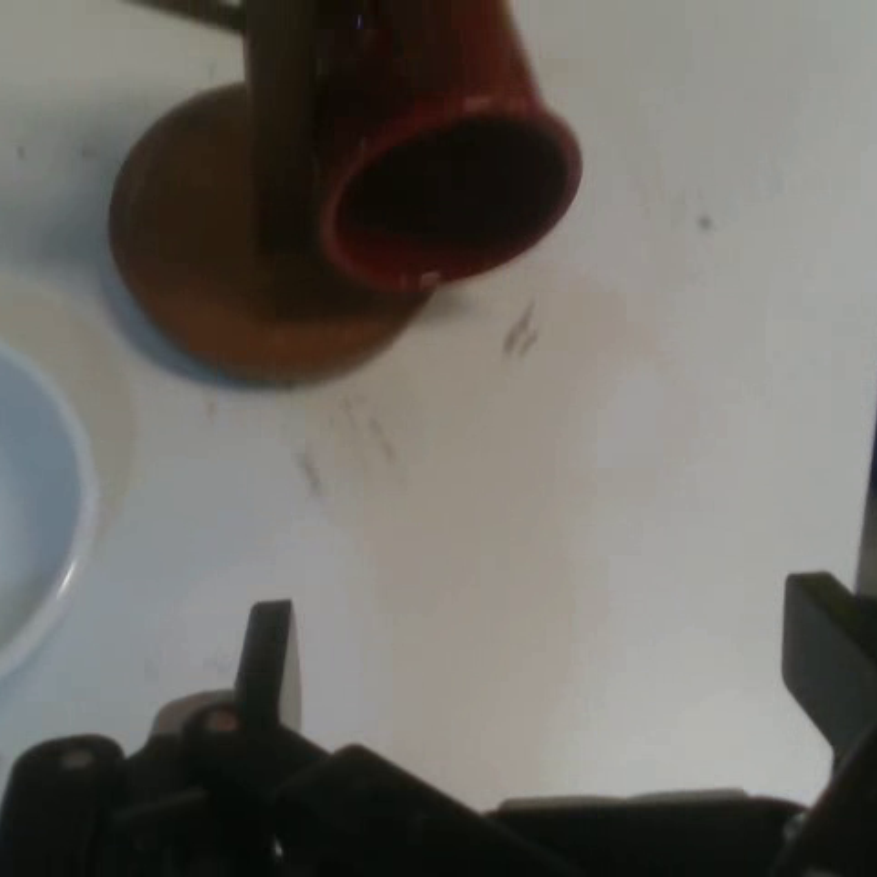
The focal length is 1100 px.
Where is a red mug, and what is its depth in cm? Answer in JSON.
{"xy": [450, 169], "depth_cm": 43.6}
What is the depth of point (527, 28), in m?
0.532
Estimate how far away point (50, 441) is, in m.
0.396
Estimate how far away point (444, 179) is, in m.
0.438
